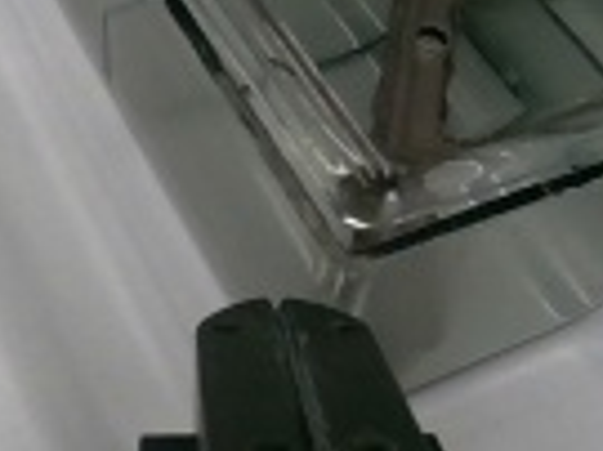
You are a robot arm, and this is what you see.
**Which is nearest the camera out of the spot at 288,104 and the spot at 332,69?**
The spot at 288,104

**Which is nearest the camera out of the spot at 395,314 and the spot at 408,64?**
The spot at 395,314

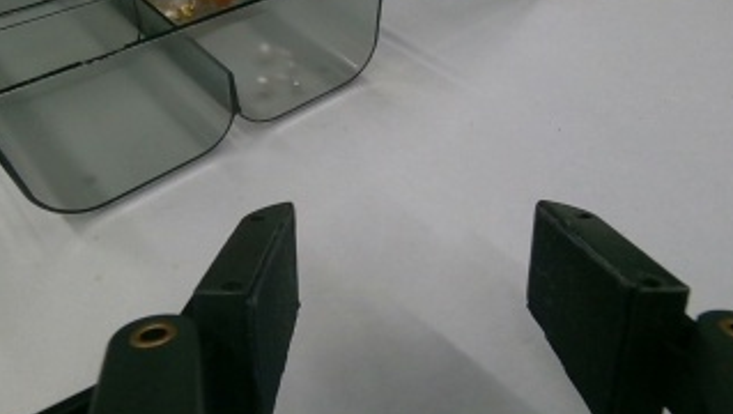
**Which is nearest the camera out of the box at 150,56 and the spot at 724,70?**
The box at 150,56

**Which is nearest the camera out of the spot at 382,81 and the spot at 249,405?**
The spot at 249,405

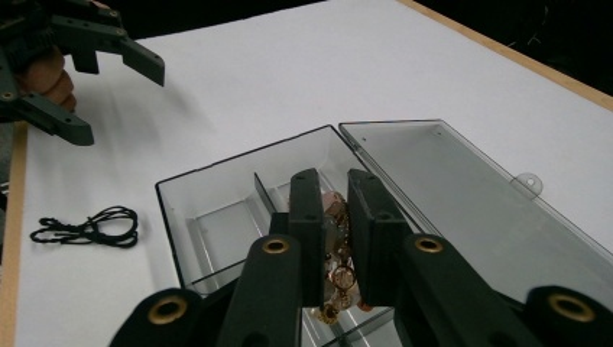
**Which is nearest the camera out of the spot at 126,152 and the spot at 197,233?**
The spot at 197,233

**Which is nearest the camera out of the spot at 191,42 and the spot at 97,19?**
The spot at 97,19

